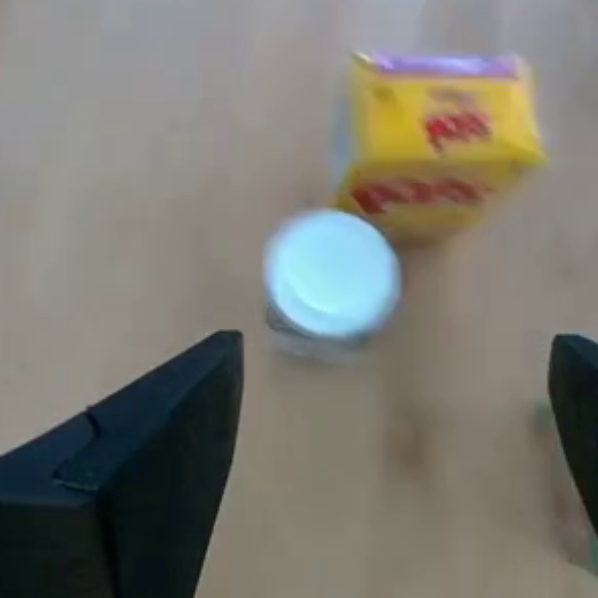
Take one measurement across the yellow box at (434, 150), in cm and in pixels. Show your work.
Real span ~ 6.9 cm
Edges: (353, 150), (544, 152)
Apparent span = sqrt((544 - 353)**2 + (152 - 150)**2) = 191 px
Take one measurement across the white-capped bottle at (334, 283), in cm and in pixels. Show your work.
Real span ~ 4.8 cm
Edges: (263, 283), (399, 283)
Apparent span = 399 - 263 = 136 px
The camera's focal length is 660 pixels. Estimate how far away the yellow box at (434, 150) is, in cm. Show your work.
Distance from the camera = focal length * real span / apparent span = 660 * 6.9 / 191 = 23.8 cm
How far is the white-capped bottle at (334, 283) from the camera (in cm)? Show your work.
Distance from the camera = focal length * real span / apparent span = 660 * 4.8 / 136 = 23.3 cm
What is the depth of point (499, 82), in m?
0.24
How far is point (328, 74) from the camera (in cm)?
37.0
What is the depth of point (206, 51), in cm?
36.7
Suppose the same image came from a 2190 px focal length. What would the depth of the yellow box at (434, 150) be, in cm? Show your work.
Distance from the camera = focal length * real span / apparent span = 2190 * 6.9 / 191 = 79.1 cm
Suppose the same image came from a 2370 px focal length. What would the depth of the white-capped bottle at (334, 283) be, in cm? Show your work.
Distance from the camera = focal length * real span / apparent span = 2370 * 4.8 / 136 = 83.6 cm
